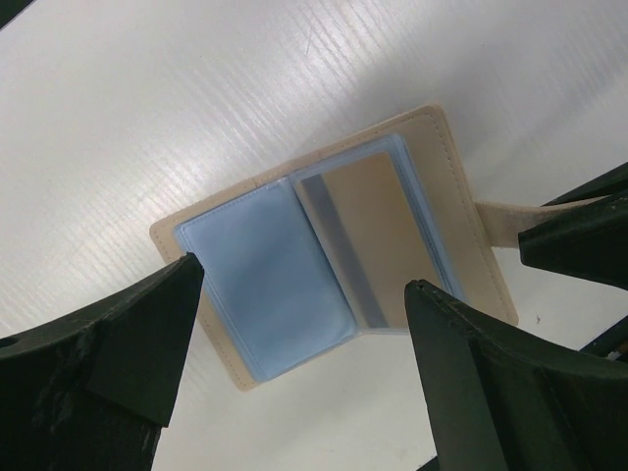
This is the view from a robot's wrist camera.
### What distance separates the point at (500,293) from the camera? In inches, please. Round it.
6 in

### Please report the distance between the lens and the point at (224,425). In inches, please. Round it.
9 in

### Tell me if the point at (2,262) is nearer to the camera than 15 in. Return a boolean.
true

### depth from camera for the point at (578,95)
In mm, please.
199 mm

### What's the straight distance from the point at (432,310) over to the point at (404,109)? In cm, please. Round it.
12 cm

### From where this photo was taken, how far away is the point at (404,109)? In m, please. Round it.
0.19 m

